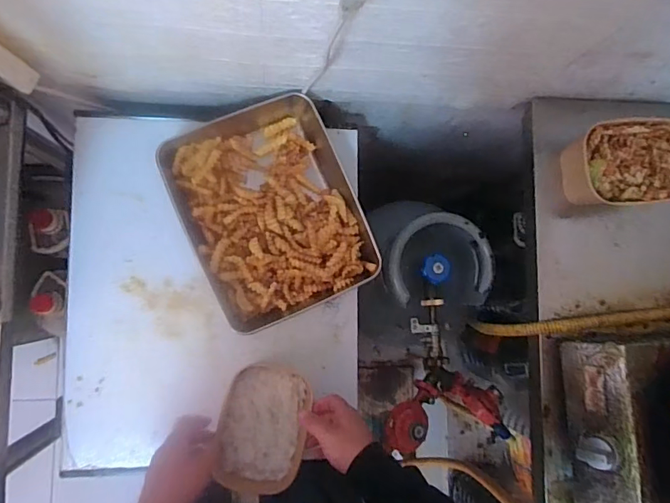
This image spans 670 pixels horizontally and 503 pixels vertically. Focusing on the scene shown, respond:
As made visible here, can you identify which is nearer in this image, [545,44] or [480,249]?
[545,44]

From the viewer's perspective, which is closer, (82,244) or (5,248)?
(5,248)

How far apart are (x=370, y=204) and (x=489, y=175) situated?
0.353m

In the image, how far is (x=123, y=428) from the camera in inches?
27.96

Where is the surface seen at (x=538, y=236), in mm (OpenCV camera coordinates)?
(311, -23, 745)

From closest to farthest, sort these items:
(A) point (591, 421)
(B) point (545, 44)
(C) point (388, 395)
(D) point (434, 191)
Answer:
(B) point (545, 44), (A) point (591, 421), (D) point (434, 191), (C) point (388, 395)

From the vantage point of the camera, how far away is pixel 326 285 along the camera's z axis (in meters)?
0.725

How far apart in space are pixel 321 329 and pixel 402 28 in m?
0.437

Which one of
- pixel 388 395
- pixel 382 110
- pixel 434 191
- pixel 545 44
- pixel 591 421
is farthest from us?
pixel 388 395

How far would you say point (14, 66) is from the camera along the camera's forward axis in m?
0.589

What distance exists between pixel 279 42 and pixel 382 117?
0.281 meters

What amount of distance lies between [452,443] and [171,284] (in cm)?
89.7

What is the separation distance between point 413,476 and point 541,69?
1.844ft

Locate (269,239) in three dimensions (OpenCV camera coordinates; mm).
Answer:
(-97, -17, 715)

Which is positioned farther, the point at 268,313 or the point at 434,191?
the point at 434,191

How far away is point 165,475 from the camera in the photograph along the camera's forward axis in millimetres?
569

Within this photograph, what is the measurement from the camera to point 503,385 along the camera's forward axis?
3.633ft

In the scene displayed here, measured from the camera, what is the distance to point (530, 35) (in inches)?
22.77

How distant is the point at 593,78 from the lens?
0.698 m

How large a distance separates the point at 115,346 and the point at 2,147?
0.305 meters

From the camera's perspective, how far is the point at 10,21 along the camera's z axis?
1.875 ft

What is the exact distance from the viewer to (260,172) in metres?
0.752

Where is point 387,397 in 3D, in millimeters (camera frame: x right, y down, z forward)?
(155, 435, 1457)
